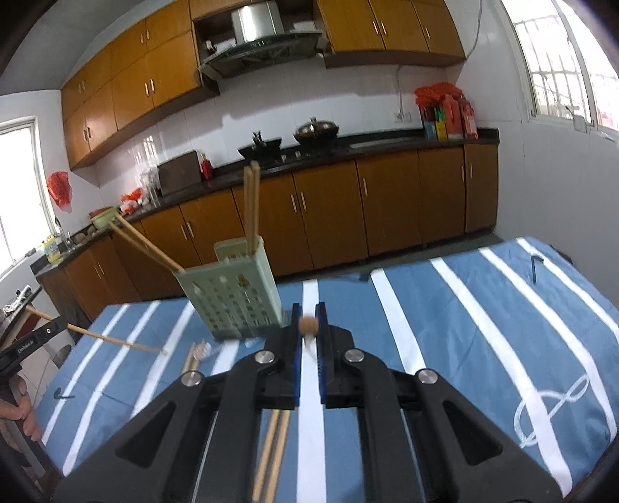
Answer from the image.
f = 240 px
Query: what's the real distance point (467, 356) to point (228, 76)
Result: About 2.12 m, straight-line.
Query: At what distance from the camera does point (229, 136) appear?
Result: That's 1.71 m.
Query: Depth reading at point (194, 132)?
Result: It's roughly 1.66 m from the lens.
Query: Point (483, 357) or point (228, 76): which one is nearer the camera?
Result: Point (483, 357), I think.
